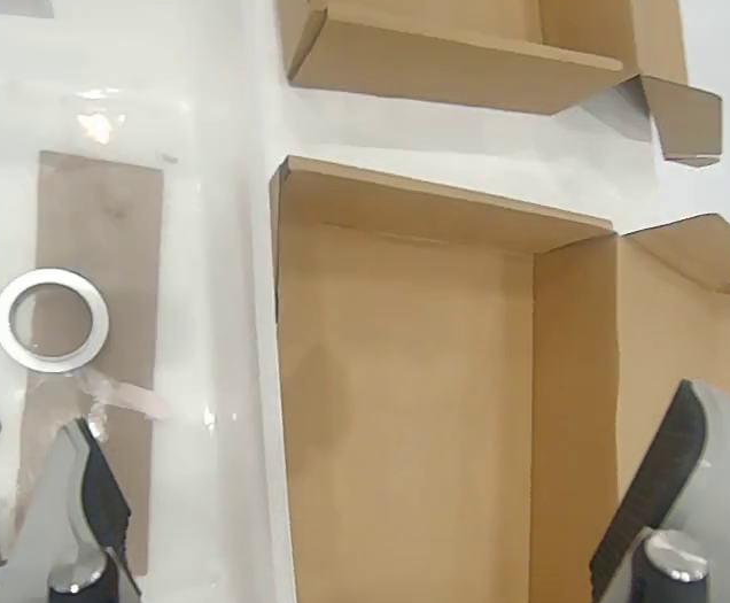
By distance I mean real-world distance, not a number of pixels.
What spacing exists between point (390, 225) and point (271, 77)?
4.39 inches

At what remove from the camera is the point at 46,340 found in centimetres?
26.9

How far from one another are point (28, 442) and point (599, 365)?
1.083 ft

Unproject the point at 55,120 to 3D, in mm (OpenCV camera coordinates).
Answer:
(-155, -92, 287)

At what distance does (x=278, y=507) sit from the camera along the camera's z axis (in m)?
0.216

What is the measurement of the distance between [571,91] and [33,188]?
1.107ft

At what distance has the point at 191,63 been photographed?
321 millimetres

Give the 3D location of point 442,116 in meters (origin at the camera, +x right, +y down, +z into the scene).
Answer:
(0.056, -0.122, 0.391)

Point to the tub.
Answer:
(226, 94)

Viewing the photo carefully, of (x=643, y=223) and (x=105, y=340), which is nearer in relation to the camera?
(x=105, y=340)

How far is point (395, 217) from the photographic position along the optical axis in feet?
1.072

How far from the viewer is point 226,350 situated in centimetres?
30.5

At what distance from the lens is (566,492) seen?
1.154 feet

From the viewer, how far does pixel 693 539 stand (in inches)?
3.06

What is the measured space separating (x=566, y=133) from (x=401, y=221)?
0.188m

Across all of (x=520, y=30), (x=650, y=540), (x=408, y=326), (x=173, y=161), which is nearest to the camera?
(x=650, y=540)

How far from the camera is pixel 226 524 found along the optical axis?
290mm

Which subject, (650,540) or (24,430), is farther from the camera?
(24,430)
